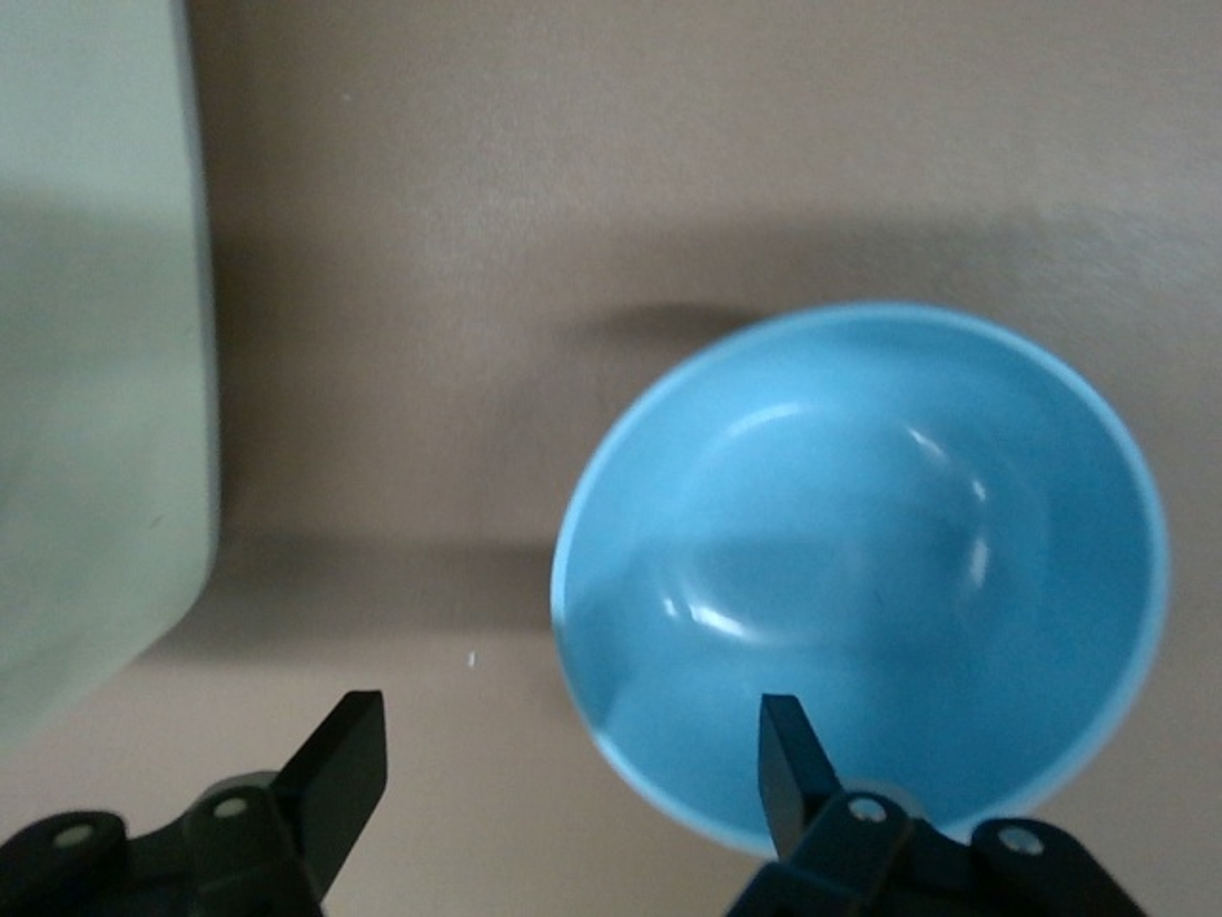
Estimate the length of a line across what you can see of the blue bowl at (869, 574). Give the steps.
Actual span ≈ 14.1 cm
Edges: (550, 602), (1166, 549)
Span in pixels = √((1166 - 550)² + (602 - 549)²) = 618 px
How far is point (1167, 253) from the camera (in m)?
0.193
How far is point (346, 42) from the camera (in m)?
0.187
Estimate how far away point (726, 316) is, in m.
0.202
